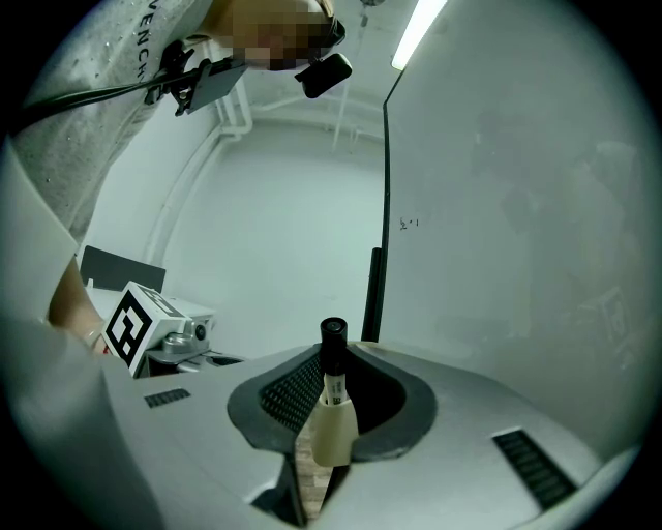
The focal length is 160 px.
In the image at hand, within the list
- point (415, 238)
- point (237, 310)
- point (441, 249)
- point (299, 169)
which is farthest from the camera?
point (299, 169)

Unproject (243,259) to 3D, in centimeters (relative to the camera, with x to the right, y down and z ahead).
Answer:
(-94.7, -4.9, 151.9)

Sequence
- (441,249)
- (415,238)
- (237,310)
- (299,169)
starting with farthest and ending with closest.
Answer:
(299,169) > (237,310) > (415,238) > (441,249)

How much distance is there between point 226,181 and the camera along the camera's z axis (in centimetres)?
162.0

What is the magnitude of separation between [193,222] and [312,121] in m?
2.017

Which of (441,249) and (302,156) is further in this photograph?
(302,156)

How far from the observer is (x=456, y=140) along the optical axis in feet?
0.444

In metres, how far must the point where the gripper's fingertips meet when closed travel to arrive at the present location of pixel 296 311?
1.523

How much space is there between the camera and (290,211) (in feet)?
5.521

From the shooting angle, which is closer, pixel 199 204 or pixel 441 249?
pixel 441 249

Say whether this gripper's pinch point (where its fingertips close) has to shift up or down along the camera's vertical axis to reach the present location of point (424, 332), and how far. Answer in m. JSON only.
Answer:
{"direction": "down", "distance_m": 0.024}

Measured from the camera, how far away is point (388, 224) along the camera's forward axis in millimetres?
285

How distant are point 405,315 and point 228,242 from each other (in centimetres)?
184.6

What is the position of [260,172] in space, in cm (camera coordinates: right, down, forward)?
(-92.6, -115.5, 171.0)

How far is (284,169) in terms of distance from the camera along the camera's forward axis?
5.797 ft

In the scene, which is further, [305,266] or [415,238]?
[305,266]

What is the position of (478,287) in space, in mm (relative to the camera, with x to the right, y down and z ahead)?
(124, 20, 106)

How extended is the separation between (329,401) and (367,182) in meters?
2.200

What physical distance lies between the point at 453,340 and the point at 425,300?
55mm

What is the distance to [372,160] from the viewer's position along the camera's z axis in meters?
1.989

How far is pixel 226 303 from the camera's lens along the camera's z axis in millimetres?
1412

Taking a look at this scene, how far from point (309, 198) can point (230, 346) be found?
1.844m

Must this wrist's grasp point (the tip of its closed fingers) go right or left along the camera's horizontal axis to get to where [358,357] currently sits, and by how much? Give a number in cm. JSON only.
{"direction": "right", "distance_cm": 2.2}

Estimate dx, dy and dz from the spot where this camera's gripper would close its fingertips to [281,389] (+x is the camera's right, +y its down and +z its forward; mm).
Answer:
(-17, 6, -46)

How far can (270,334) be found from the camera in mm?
1443

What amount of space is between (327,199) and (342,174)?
45.3 centimetres

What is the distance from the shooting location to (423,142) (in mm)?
202
